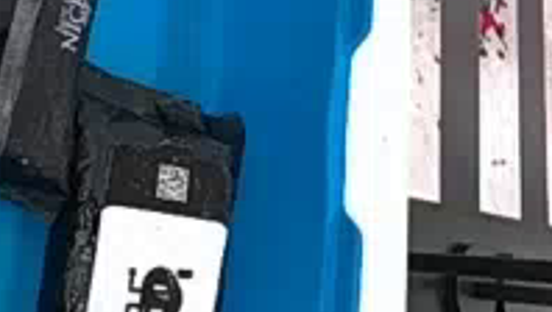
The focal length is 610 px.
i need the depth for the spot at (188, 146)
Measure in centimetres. 24.7
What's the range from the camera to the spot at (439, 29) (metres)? 2.309
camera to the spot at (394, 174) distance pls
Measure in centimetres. 44.2
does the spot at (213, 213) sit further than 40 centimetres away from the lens No
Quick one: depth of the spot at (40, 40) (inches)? 7.0
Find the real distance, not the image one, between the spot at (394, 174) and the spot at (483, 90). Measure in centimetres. 228.6
